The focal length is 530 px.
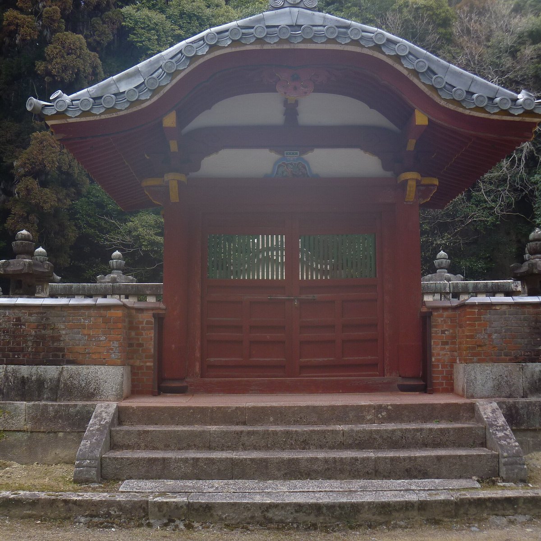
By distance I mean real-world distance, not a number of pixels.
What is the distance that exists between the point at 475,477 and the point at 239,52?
4806mm

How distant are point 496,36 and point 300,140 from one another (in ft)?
68.0

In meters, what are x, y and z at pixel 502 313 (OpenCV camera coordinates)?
(2.64, 0.49, 6.08)

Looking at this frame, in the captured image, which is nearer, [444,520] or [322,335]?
[444,520]

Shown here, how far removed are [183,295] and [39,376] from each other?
1.92 metres

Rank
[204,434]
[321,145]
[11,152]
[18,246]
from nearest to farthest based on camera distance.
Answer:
[204,434] < [321,145] < [18,246] < [11,152]

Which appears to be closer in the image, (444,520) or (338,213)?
(444,520)

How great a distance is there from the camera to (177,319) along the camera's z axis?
22.1 feet

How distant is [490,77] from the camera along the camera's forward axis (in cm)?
2239

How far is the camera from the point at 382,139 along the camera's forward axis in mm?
6727

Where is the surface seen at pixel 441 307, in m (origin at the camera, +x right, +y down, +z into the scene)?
(2.07, 0.45, 6.48)

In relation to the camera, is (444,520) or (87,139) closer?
(444,520)

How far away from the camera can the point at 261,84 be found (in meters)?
6.21

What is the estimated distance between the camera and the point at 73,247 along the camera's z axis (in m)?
23.5

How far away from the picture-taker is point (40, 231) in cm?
2025

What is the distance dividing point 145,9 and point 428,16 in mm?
13620

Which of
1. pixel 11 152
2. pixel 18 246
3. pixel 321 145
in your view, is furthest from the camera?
pixel 11 152

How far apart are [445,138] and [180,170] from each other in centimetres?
324

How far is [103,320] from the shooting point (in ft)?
19.4

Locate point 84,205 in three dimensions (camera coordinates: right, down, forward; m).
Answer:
(-8.15, -2.86, 23.42)

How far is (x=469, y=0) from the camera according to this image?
25.3 meters

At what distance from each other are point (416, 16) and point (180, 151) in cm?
2151

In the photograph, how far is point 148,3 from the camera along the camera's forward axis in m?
28.1
